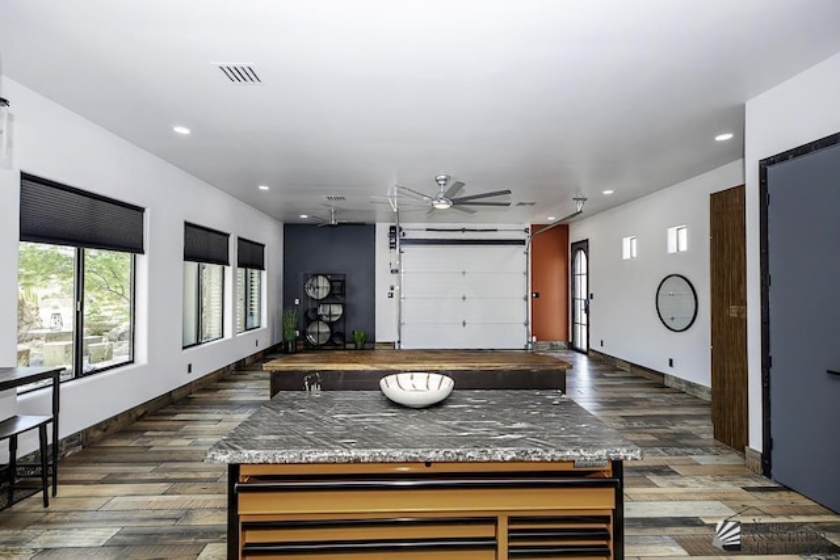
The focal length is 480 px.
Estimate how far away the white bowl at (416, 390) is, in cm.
209.0
